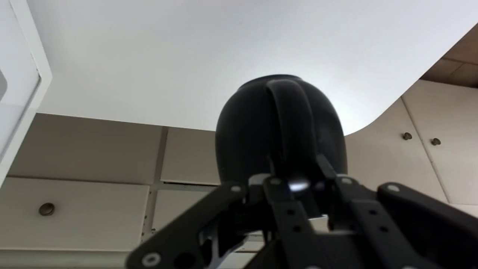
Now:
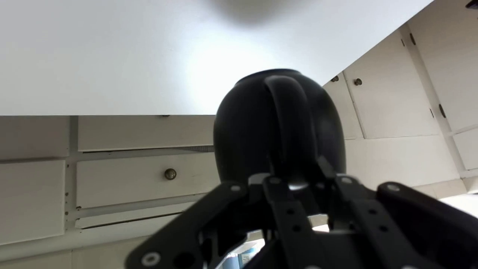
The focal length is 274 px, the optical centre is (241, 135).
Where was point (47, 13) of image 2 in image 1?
[177, 33]
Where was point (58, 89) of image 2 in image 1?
[167, 99]
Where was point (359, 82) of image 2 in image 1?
[437, 142]
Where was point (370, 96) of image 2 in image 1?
[452, 158]
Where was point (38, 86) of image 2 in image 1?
[155, 95]
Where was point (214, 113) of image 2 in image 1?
hidden
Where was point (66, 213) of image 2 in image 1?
[142, 233]
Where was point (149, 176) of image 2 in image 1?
hidden
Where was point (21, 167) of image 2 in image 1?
[116, 188]
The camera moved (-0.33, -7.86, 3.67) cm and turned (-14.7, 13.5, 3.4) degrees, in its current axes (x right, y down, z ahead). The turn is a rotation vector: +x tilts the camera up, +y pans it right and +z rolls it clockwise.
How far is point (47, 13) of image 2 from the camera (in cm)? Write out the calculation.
Match in image 1: (177, 33)
Lens distortion: small
With the camera's turn undone = (177, 33) rotated by (14.7, -13.5, -3.4) degrees = (76, -67)
Parallax in y = -67 - 13 = -80 px
Pixels from centre = -67 - 135 = -202 px
Depth = (focal length · move down - pixels from centre · move ahead) / parallax = (274 · (-7.86) - (-202) · 3.67) / (-80) = (-2153.64 - (-741.34)) / (-80) = -1412.3 / (-80) = 17.7 cm
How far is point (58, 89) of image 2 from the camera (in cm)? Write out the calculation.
Match in image 1: (167, 99)
Lens distortion: small
With the camera's turn undone = (167, 99) rotated by (14.7, -13.5, -3.4) degrees = (78, 22)
Parallax in y = 22 - 89 = -67 px
Pixels from centre = 22 - 135 = -113 px
Depth = (focal length · move down - pixels from centre · move ahead) / parallax = (274 · (-7.86) - (-113) · 3.67) / (-67) = (-2153.64 - (-414.71)) / (-67) = -1738.93 / (-67) = 26.0 cm
